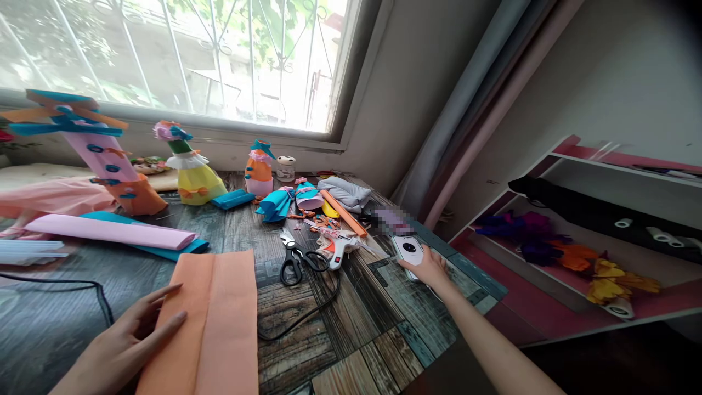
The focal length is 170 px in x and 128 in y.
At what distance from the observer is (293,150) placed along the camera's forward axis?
2.490 ft

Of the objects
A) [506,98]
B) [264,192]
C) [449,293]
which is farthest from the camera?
[506,98]

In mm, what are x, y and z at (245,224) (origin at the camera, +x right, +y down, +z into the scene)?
(-269, 98, 440)

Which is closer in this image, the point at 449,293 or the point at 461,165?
the point at 449,293

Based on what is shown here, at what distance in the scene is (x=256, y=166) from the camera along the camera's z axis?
0.510 meters

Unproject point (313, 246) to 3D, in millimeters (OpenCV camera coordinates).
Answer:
(-90, 162, 410)

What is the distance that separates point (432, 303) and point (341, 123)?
2.777ft

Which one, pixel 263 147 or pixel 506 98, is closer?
pixel 263 147

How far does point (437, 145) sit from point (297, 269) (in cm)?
86.1

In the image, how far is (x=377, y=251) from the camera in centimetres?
44.4

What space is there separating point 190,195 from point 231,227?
15.4cm

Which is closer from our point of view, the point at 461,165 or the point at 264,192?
the point at 264,192

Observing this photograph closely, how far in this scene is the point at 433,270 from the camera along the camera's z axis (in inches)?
14.13

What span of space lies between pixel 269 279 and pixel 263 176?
1.214 ft

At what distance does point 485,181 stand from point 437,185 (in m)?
0.409

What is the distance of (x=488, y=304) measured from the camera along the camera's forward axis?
0.374 meters

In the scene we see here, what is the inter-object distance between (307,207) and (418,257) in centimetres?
36.4

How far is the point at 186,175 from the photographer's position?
1.367ft

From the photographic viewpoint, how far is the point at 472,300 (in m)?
0.374

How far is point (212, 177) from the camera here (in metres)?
0.461

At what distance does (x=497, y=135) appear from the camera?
3.074 ft

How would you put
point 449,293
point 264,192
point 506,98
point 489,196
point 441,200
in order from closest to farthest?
point 449,293, point 264,192, point 506,98, point 441,200, point 489,196

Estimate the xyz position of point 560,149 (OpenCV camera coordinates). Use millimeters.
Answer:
(808, -235, 662)
